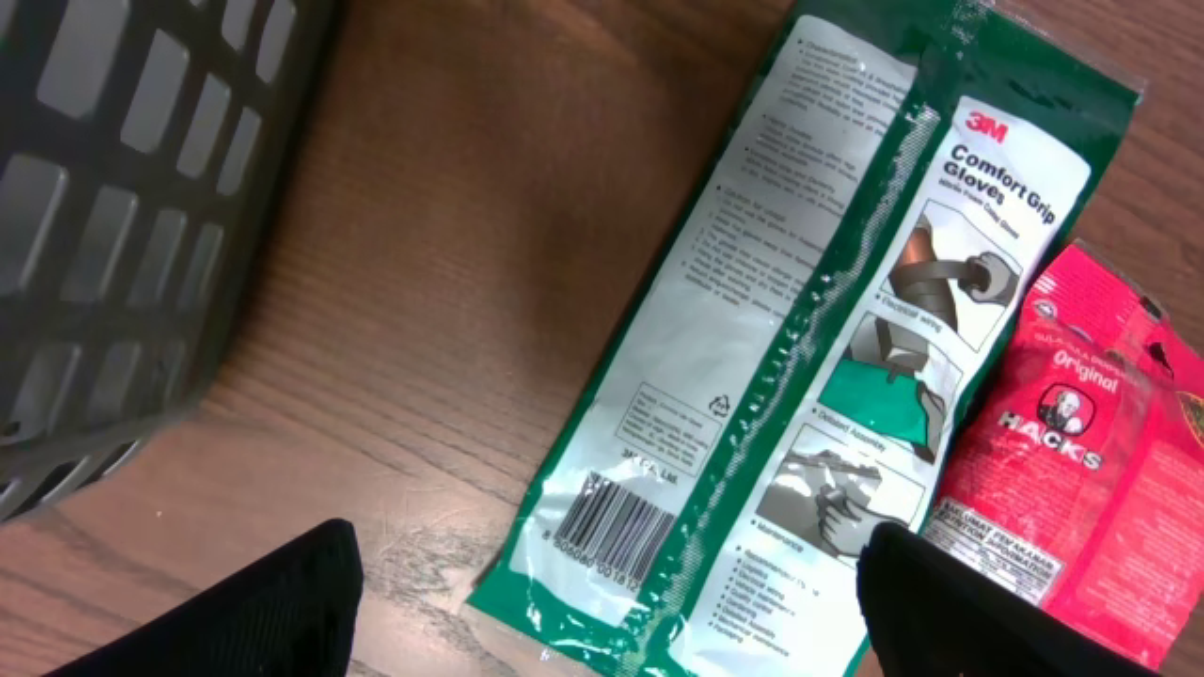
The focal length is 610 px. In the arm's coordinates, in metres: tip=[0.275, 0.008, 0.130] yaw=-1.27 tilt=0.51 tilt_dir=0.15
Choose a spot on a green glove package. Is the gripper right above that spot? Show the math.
Green glove package: pixel (926, 132)
Going straight down, the gripper lands at: (572, 448)
Error right in the picture ≈ 0.133 m
Error up in the picture ≈ 0.120 m
Picture right, in the arm's axes = (cos(yaw), sin(yaw)) = (cos(-1.27), sin(-1.27)) = (0.296, -0.955)
Picture up, in the arm's axes = (-sin(yaw), cos(yaw)) = (0.955, 0.296)
Move = error right * picture right + error up * picture up = 0.133 * (0.296, -0.955) + 0.120 * (0.955, 0.296) = (0.154, -0.091) m
Target = tip + move = (0.275, 0.008) + (0.154, -0.091) = (0.429, -0.083) m
Distance to move = sqrt(0.154^2 + (-0.091)^2) = 0.179 m
Lined up (within 0.02 m)? 0.179 >= 0.02, so no
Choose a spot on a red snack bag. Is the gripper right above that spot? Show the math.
Red snack bag: pixel (1067, 516)
Going straight down, the gripper lands at: (572, 448)
Error right in the picture ≈ 0.175 m
Error up in the picture ≈ -0.021 m
Picture right, in the arm's axes = (cos(yaw), sin(yaw)) = (cos(-1.27), sin(-1.27)) = (0.296, -0.955)
Picture up, in the arm's axes = (-sin(yaw), cos(yaw)) = (0.955, 0.296)
Move = error right * picture right + error up * picture up = 0.175 * (0.296, -0.955) + (-0.021) * (0.955, 0.296) = (0.032, -0.173) m
Target = tip + move = (0.275, 0.008) + (0.032, -0.173) = (0.307, -0.165) m
Distance to move = sqrt(0.032^2 + (-0.173)^2) = 0.176 m
Lined up (within 0.02 m)? 0.176 >= 0.02, so no
